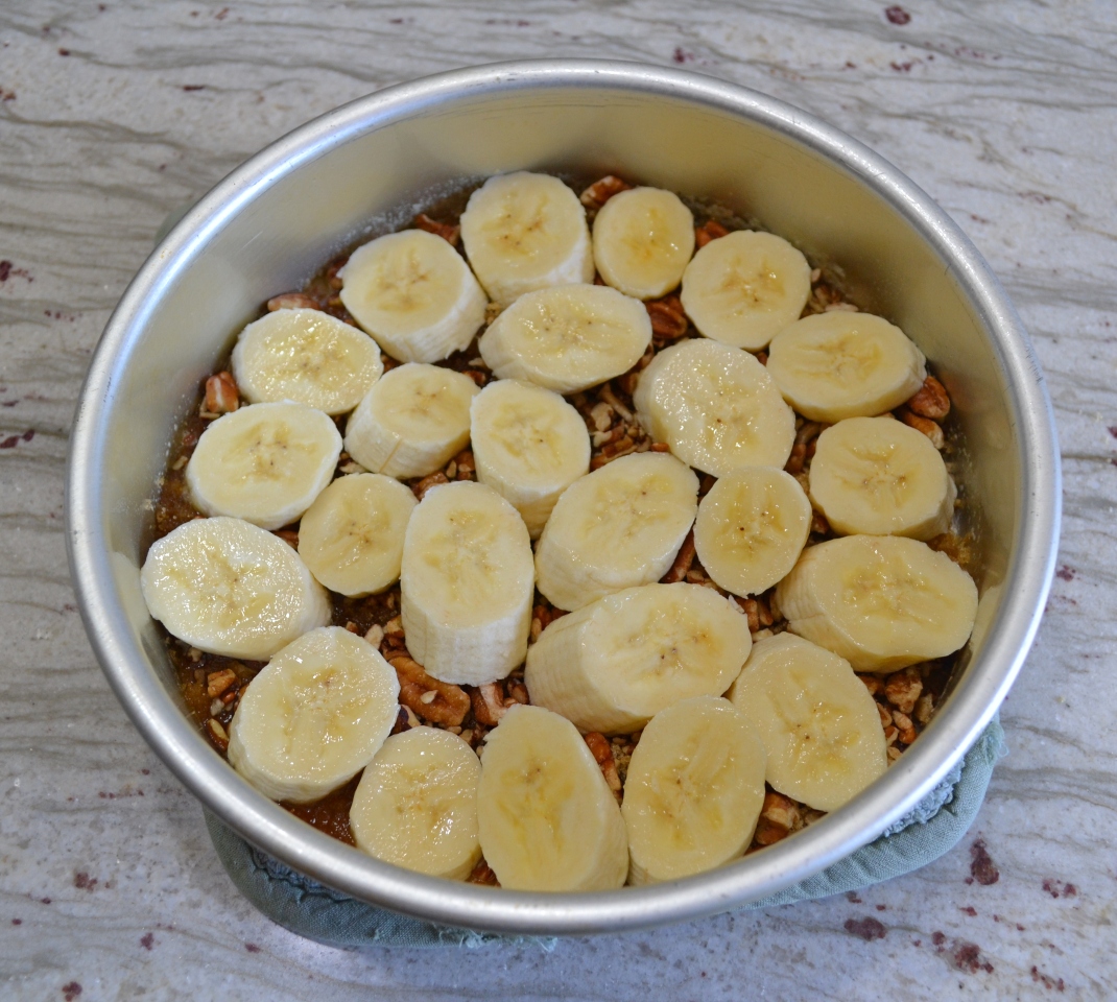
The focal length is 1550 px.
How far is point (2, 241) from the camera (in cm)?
41.7
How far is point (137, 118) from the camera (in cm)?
43.1
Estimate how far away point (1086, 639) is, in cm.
37.1
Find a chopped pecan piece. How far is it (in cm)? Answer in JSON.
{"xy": [425, 685], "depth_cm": 34.1}
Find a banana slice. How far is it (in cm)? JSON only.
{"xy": [636, 654], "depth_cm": 33.2}
